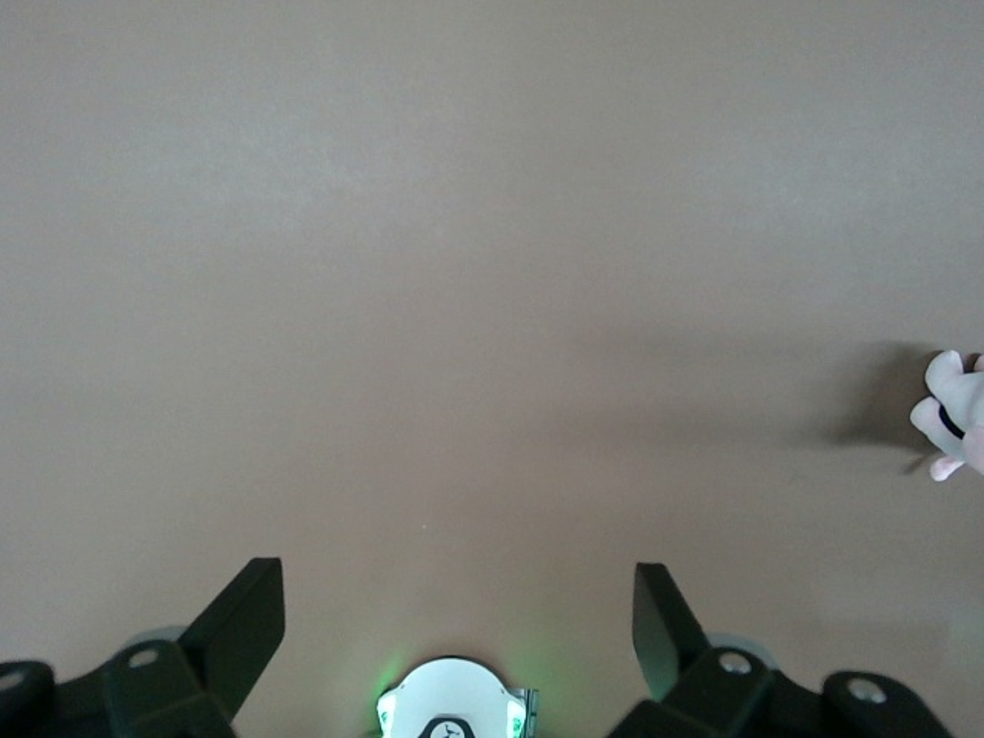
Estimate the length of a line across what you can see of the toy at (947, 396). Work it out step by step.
True size ≈ 13.7 cm
Edges: (947, 351), (947, 477)
Size in the image = 477 − 351 = 126 px
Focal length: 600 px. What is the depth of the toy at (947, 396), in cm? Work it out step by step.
Distance from the camera = focal length × true size ÷ size in the image = 600 × 13.7 ÷ 126 = 65.2 cm
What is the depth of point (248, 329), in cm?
63.1
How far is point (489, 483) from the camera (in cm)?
66.6
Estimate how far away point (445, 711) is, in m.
0.709
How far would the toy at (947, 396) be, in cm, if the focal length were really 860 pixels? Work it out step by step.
Distance from the camera = focal length × true size ÷ size in the image = 860 × 13.7 ÷ 126 = 93.5 cm
